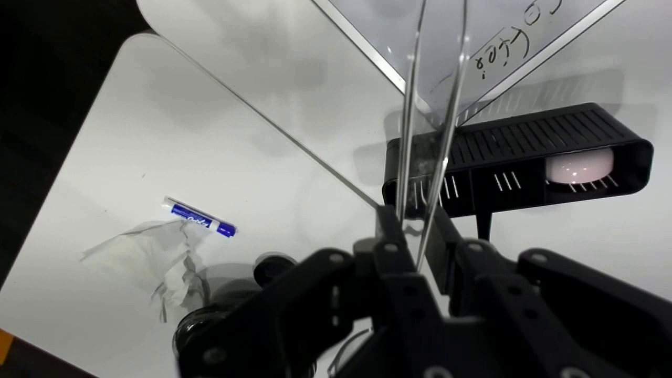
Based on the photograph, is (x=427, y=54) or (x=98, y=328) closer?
(x=427, y=54)

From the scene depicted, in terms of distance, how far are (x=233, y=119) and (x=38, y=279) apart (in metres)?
0.619

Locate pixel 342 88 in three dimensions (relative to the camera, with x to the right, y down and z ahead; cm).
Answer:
(0.5, -12.7, 48.2)

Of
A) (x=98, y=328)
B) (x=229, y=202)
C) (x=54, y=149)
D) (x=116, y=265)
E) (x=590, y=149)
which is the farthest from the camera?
(x=54, y=149)

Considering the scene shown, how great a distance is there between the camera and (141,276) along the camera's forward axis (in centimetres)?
74.7

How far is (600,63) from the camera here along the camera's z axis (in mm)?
431

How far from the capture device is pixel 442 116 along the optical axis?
48.6 centimetres

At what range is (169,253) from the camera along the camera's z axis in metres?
0.695

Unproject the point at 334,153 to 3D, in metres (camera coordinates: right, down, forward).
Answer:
(-0.006, -0.051, 0.537)

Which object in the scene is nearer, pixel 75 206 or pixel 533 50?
pixel 533 50

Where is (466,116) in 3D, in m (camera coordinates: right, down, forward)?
(0.160, -0.092, 0.482)

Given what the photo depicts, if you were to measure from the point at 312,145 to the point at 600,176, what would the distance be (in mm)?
338

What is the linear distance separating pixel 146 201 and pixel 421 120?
0.454m

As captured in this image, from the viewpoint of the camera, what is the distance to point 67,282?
790mm

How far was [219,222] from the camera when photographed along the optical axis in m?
0.634

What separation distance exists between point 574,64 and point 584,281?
16.42 inches

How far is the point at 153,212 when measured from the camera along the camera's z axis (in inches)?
25.34

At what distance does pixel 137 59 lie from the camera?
48.8cm

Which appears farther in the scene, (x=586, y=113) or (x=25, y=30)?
(x=25, y=30)

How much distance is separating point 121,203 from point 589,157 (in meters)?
0.664

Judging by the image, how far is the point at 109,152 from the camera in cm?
57.7

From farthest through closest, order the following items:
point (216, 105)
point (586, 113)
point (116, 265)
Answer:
point (116, 265)
point (216, 105)
point (586, 113)

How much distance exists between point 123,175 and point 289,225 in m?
0.268
